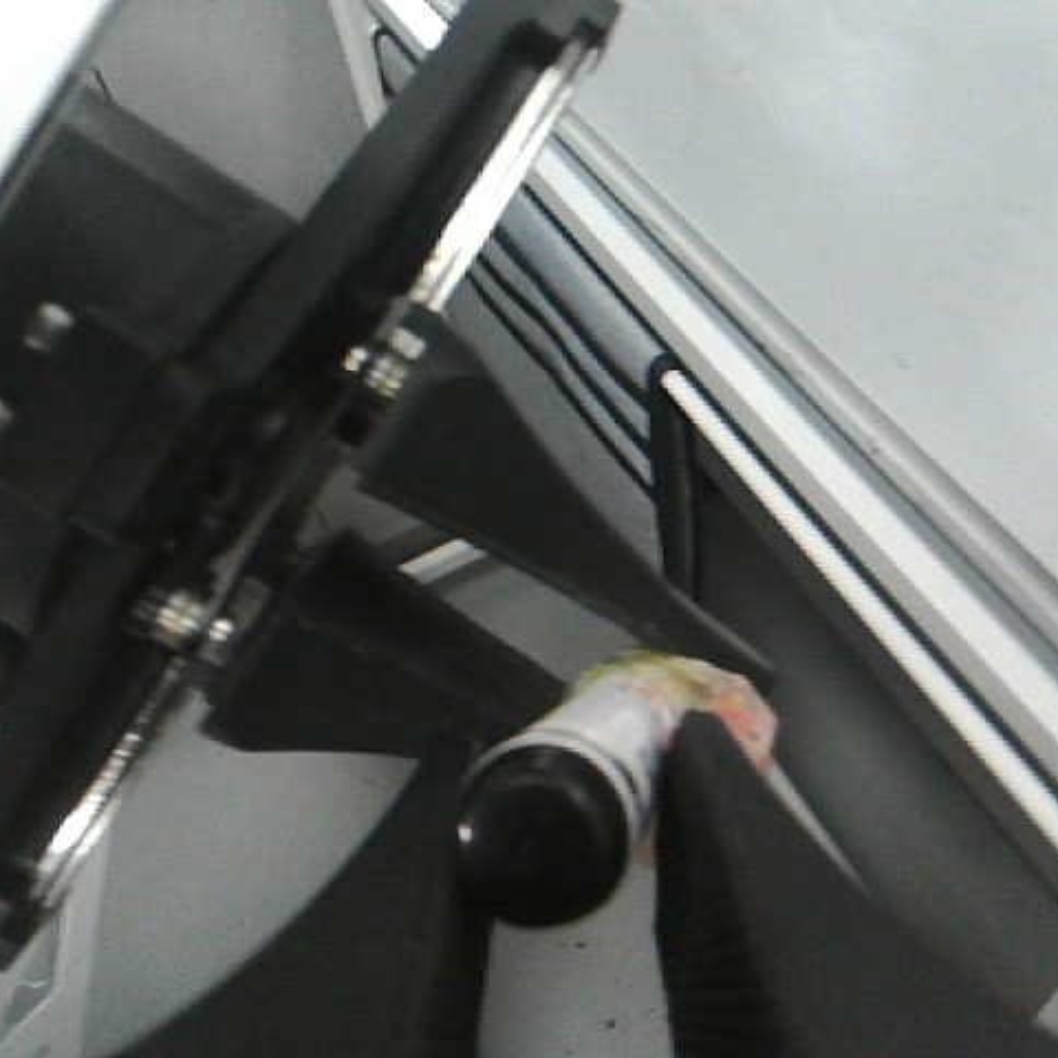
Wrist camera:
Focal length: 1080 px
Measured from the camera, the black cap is 3 in away.
